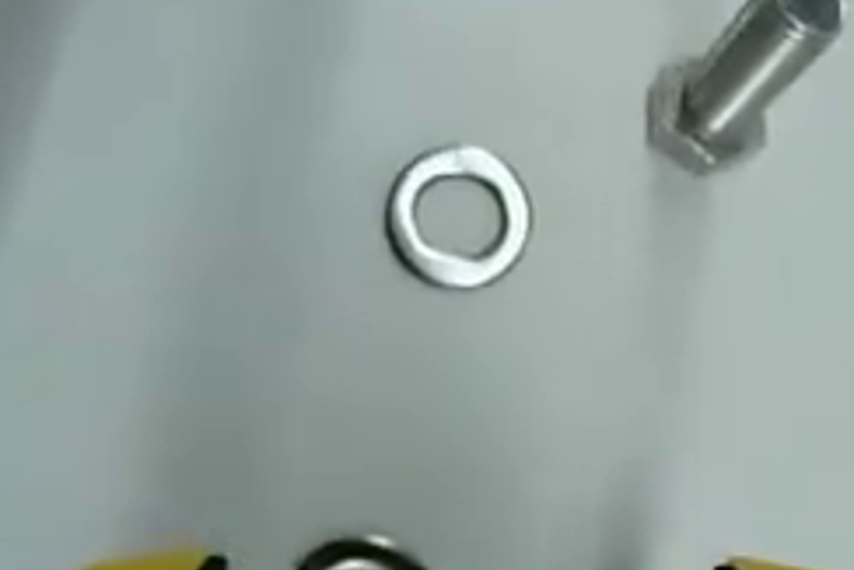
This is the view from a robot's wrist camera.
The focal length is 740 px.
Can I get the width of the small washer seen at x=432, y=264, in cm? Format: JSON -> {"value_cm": 3}
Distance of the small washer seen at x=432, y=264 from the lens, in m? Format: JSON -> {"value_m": 0.18}
